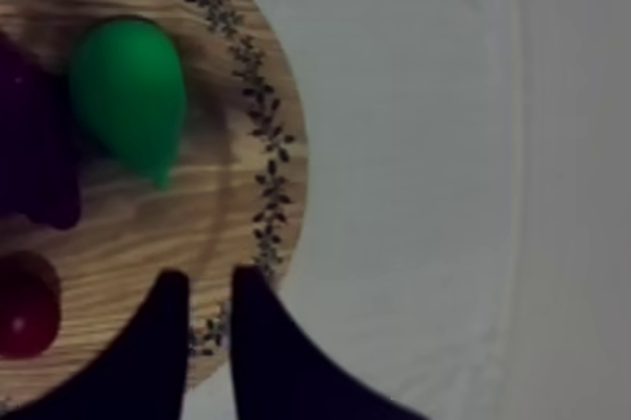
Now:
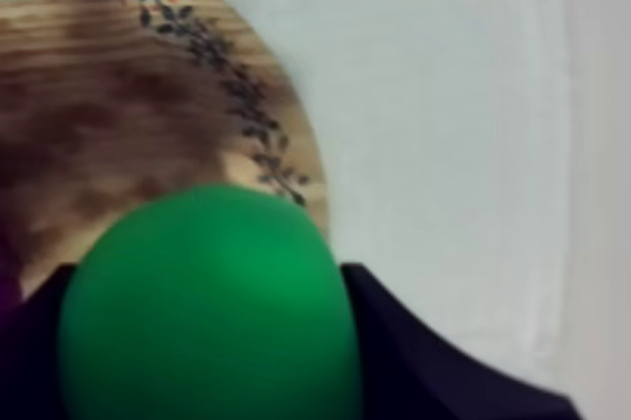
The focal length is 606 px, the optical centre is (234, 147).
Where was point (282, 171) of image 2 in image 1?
[273, 128]
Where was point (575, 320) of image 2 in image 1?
[523, 316]
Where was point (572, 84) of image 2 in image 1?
[526, 99]
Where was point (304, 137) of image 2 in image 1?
[293, 103]
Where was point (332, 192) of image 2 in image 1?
[311, 157]
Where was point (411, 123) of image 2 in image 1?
[382, 109]
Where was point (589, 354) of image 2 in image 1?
[535, 348]
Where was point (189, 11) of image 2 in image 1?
out of view
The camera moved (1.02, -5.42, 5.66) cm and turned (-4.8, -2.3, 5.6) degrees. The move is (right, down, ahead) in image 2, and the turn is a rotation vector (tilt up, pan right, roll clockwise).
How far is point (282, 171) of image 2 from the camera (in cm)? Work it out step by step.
Match in image 1: (273, 128)
Lens distortion: small
Without the rotation = (273, 128) rotated by (4.8, 2.3, -5.6) degrees = (293, 72)
Shift in y = 72 − 171 = -99 px
Pixels from centre = 72 − 147 = -75 px
Depth = (focal length × move down − pixels from centre × move ahead) / shift = (606 × (-5.42) − (-75) × 5.66) / (-99) = (-3284.52 − (-424.5)) / (-99) = -2860.02 / (-99) = 28.9 cm
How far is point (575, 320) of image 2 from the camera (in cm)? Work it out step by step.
Match in image 1: (523, 316)
Lens distortion: too large to triangulate
Depth by eye ≈ 40.2 cm
